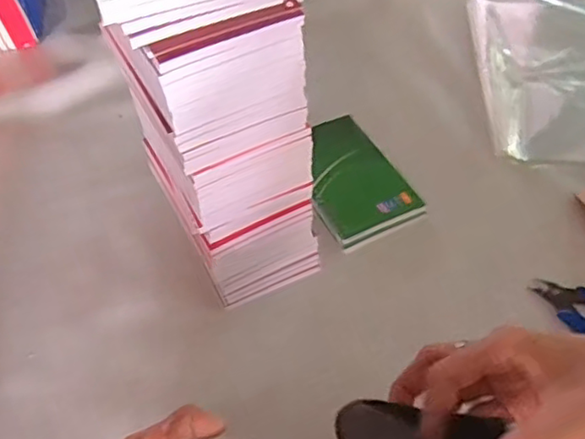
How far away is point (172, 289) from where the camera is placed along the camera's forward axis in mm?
472

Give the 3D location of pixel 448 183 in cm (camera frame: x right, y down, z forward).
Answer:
(13.3, -3.1, 52.5)

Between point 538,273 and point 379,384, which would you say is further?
point 538,273

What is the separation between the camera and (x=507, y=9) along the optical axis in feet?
2.203

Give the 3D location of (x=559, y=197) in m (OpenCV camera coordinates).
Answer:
(0.222, -0.019, 0.515)

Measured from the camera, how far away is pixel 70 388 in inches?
16.92

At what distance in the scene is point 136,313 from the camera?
0.464 meters

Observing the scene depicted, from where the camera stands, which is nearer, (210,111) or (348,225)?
(210,111)

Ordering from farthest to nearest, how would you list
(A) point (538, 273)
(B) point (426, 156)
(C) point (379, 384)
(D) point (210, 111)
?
1. (B) point (426, 156)
2. (A) point (538, 273)
3. (C) point (379, 384)
4. (D) point (210, 111)

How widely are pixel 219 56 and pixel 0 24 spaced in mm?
425

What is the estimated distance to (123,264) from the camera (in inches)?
19.21

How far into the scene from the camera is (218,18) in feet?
1.012

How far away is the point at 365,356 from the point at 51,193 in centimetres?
30.2

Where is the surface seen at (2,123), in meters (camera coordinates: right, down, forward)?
(-0.274, -0.091, 0.583)

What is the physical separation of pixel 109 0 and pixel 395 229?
30.0 cm

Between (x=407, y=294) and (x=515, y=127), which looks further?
(x=515, y=127)

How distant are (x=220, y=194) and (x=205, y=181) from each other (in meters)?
0.017

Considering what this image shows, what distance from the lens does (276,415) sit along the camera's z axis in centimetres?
41.4

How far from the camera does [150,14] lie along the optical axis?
295mm

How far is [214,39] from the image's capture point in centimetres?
31.4

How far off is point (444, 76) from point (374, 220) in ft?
0.658

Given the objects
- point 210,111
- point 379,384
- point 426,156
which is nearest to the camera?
point 210,111

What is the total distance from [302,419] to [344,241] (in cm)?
14.5
